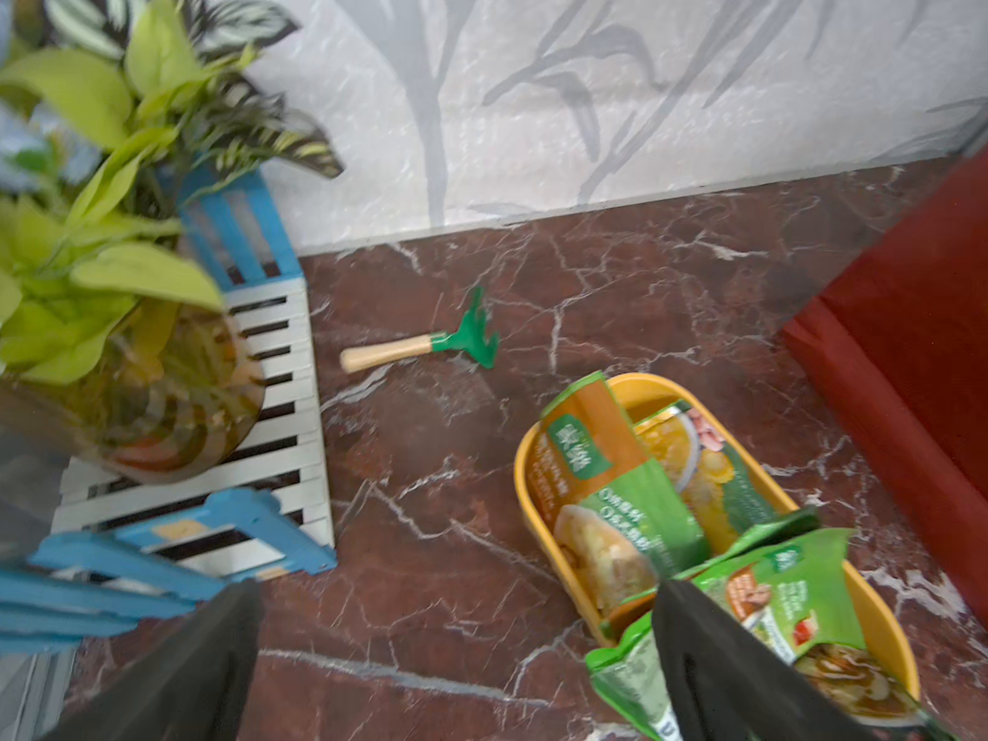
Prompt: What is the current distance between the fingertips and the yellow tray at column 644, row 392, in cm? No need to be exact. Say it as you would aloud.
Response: thirty centimetres

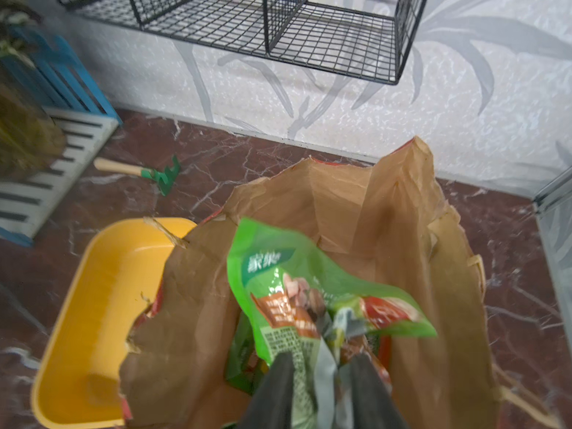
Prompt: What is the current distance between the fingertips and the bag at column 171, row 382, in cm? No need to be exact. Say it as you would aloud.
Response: thirteen centimetres

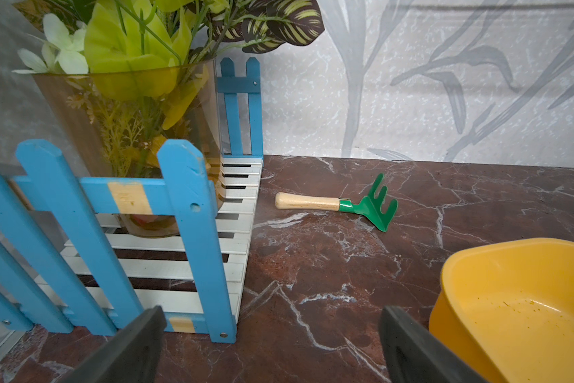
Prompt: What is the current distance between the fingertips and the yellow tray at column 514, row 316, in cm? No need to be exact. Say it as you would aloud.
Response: twenty-five centimetres

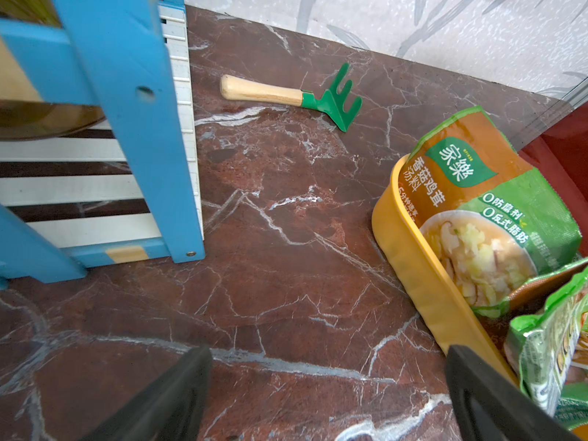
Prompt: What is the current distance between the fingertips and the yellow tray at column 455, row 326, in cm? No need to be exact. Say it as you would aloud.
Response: fourteen centimetres

